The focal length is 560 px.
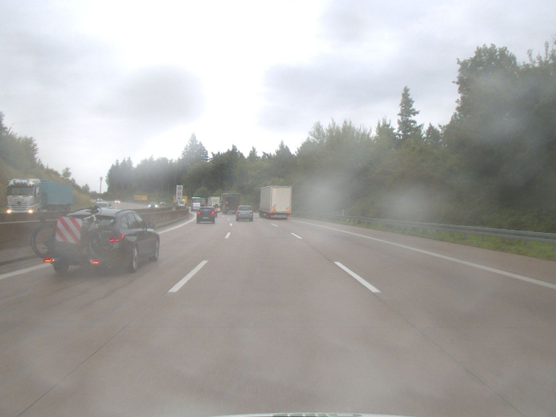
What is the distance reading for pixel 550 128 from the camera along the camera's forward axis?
2845 centimetres

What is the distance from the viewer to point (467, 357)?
584 cm

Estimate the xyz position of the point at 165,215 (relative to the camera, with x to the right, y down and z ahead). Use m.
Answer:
(-2.12, 0.13, 10.66)

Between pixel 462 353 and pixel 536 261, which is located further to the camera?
pixel 536 261

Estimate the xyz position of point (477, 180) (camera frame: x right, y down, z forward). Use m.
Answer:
(13.42, -1.77, 37.47)

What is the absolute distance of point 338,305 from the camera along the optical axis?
28.9 ft

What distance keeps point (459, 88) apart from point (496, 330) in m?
30.5

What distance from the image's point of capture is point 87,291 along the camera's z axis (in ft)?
33.4

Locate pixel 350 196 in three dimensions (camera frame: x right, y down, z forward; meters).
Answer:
(9.70, -1.51, 75.40)

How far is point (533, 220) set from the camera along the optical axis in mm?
27803

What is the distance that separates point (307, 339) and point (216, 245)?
16000 mm

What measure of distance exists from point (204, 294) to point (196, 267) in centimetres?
438

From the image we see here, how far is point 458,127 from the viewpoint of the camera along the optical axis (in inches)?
1426

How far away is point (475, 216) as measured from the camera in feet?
113

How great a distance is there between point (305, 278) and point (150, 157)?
4.05m

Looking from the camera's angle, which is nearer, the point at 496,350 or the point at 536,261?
the point at 496,350

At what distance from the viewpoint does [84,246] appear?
33.8ft

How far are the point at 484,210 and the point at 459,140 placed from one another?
169 inches

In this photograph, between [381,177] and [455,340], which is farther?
[381,177]

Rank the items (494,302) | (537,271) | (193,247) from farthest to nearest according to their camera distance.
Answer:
1. (193,247)
2. (537,271)
3. (494,302)

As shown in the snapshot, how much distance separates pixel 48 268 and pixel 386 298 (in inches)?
235

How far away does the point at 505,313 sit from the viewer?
8213mm

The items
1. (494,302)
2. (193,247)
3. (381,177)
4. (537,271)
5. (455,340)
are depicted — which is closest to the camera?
(455,340)
